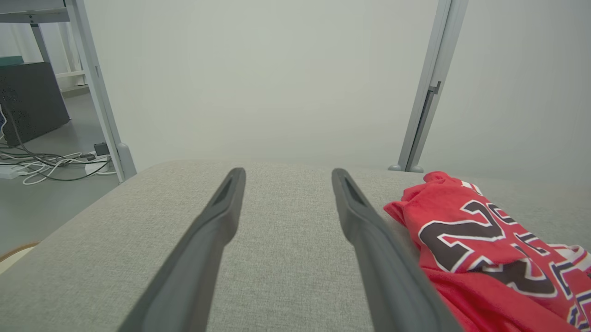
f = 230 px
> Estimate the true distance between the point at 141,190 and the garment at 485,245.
Around 43.9 cm, point to point.
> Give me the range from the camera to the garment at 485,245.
Around 17.0 cm.
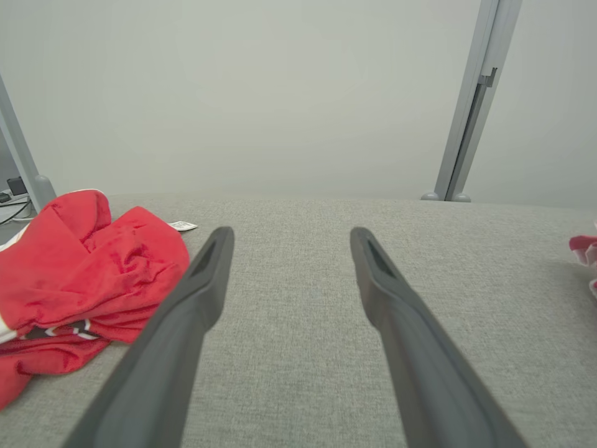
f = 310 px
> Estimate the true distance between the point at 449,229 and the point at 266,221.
Around 19.7 cm, point to point.
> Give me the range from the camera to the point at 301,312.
Around 22.5 cm.
